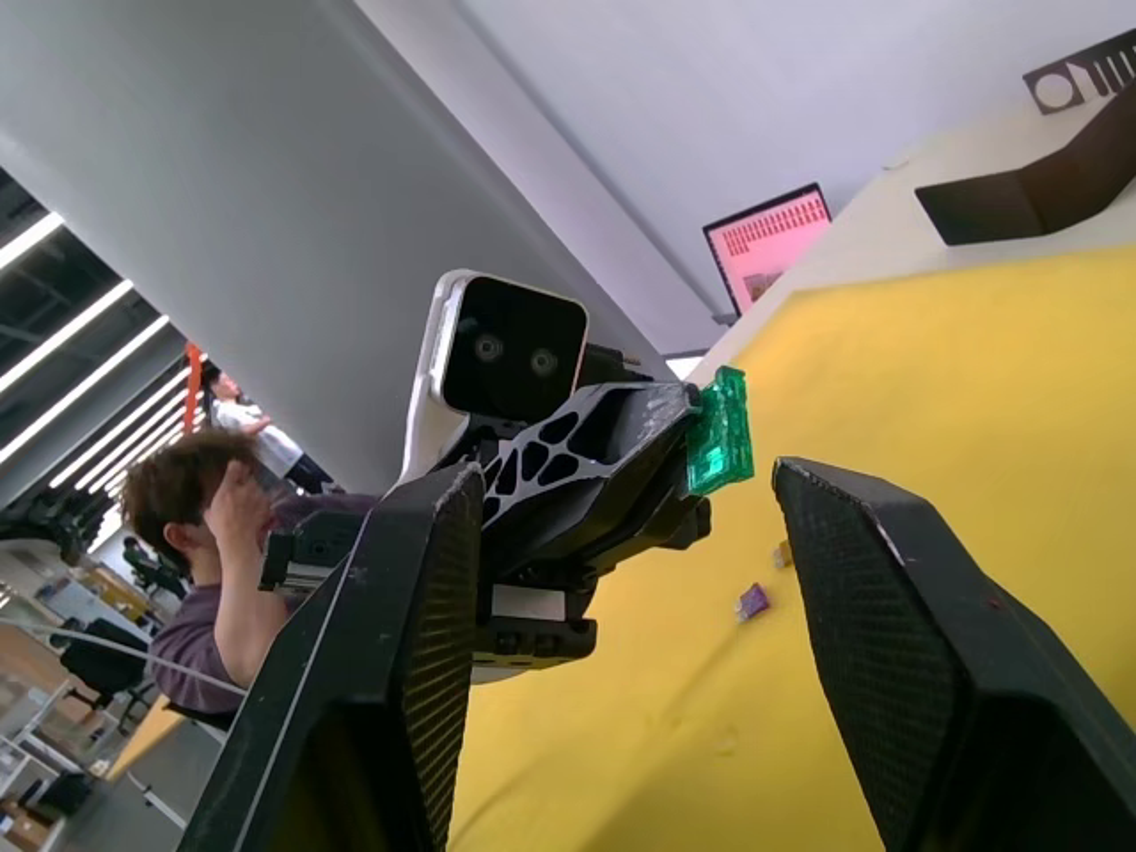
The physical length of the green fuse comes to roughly 1.8 centimetres.
